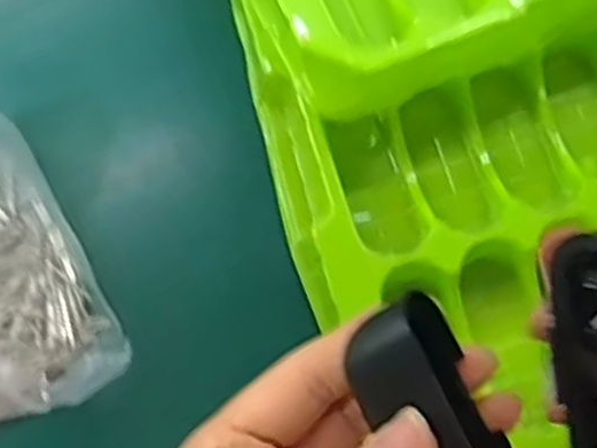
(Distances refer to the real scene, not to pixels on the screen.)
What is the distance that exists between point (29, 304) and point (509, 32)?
210 mm

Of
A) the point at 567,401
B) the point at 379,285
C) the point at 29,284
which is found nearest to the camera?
the point at 567,401

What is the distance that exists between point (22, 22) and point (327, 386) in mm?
228

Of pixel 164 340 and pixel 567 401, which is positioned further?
pixel 164 340

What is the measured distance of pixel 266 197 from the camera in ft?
1.160

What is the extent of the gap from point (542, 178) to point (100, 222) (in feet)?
0.592

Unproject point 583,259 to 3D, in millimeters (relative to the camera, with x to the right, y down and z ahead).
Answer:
(72, 9, 211)

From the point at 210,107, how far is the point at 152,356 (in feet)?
0.345

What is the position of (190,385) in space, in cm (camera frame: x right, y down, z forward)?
(-4.4, 6.6, 35.6)

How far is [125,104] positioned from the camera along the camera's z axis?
0.363 metres

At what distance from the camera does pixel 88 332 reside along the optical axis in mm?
339

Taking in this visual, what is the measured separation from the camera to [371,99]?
1.048 feet

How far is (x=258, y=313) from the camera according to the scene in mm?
358

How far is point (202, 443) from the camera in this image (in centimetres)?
24.0

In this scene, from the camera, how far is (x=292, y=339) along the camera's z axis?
35.7cm

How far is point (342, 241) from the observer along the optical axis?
316 mm

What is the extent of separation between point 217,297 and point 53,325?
6.4cm

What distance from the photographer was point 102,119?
36.2 centimetres

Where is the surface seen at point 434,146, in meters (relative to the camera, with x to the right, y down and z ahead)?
(0.057, -0.032, 0.350)

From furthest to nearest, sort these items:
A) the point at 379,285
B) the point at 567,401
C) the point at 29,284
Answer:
the point at 29,284 > the point at 379,285 > the point at 567,401

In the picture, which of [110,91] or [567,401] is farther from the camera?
[110,91]

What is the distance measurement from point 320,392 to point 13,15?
232 mm

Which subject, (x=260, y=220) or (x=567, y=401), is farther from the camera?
(x=260, y=220)
